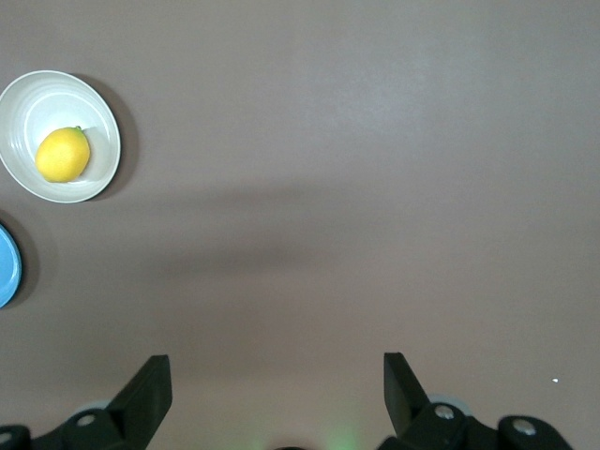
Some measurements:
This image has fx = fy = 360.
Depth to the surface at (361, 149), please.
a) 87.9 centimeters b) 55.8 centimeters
b) 55.8 centimeters
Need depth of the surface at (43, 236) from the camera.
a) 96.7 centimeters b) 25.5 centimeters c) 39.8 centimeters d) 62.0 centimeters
d) 62.0 centimeters
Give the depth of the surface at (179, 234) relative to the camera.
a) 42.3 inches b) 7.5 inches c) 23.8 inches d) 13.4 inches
c) 23.8 inches
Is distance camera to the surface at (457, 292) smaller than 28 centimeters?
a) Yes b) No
b) No
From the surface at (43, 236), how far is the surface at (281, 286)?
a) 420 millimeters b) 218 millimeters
a) 420 millimeters
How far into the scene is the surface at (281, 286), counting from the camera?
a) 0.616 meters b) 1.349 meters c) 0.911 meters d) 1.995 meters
a) 0.616 meters
